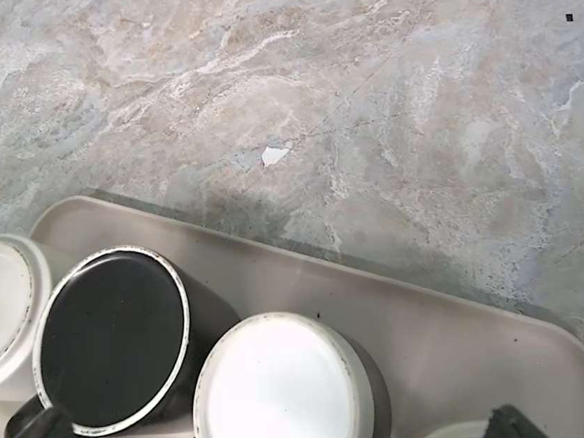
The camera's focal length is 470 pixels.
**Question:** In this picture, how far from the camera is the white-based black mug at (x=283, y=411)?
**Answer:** 195 mm

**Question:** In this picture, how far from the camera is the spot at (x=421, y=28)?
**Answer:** 367 mm

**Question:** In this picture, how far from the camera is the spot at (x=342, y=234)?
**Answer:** 324 mm

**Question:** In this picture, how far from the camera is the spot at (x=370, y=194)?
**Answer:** 329 mm

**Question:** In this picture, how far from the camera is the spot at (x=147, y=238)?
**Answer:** 346 mm

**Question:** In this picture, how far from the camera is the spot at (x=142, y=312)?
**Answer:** 226 mm

